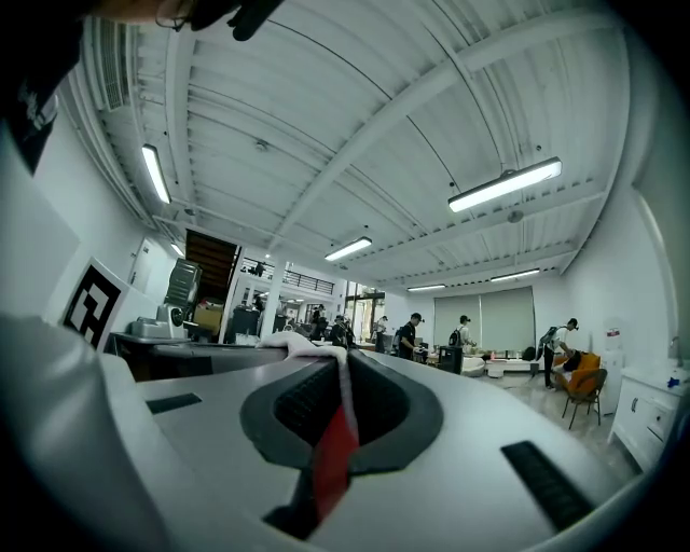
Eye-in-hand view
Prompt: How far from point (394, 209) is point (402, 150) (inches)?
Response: 36.0 inches.

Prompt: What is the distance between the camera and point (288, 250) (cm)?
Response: 394.7 centimetres.

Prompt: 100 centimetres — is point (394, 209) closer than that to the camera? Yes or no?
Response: No.

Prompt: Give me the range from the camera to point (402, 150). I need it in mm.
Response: 1333 millimetres.

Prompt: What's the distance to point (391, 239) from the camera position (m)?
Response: 2.961 metres.

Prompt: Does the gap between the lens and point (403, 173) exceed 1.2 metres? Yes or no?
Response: Yes.

